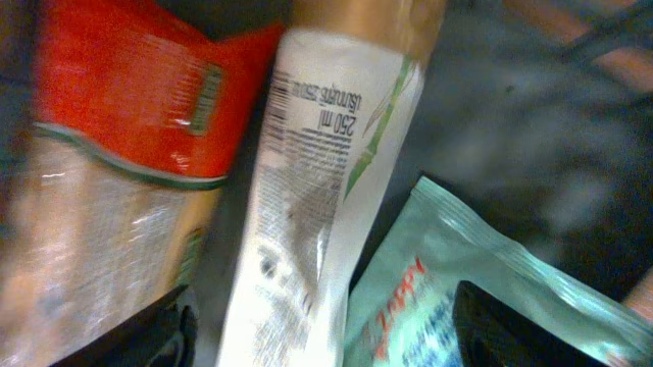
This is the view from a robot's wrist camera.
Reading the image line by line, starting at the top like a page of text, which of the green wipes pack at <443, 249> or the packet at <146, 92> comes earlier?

the packet

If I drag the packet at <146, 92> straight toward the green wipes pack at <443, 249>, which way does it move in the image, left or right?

right

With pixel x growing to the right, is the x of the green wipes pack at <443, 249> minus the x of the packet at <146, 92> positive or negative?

positive

